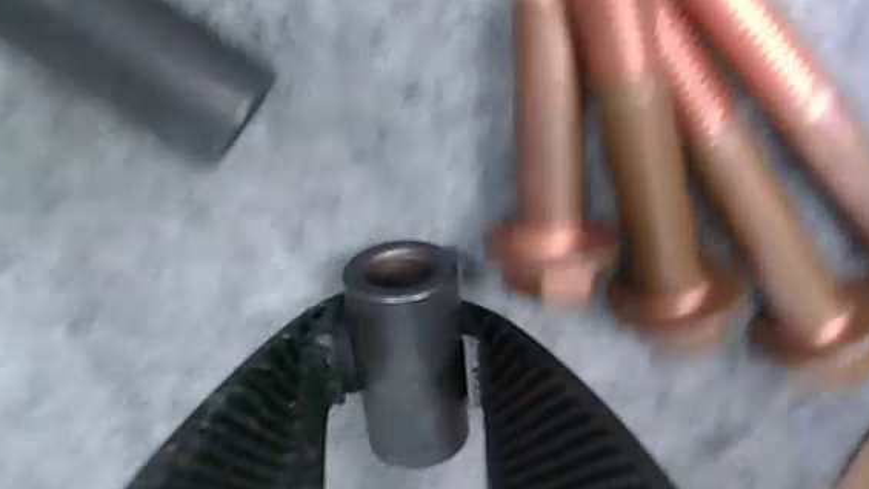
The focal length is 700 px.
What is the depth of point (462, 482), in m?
0.147
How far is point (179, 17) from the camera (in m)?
0.096
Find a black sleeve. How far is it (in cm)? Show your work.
Pixel: (406, 382)
Edge pixels: (397, 241), (414, 468)
Size in the image = √((414 − 397)² + (468 − 241)²) = 228 px
True size ≈ 4.0 cm
Distance from the camera = focal length × true size / size in the image = 700 × 4.0 / 228 = 12.3 cm
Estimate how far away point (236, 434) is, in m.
0.094
